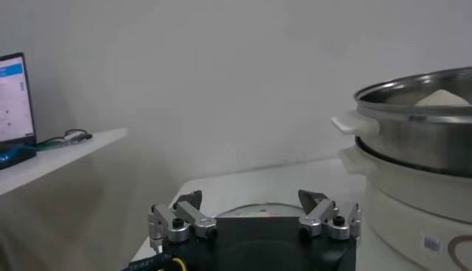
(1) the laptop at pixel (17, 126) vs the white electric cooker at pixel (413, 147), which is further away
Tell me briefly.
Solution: Farther: the laptop
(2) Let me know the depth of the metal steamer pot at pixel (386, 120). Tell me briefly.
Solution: It's roughly 28.9 cm from the lens.
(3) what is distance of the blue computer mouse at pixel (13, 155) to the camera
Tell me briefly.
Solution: 44.6 cm.
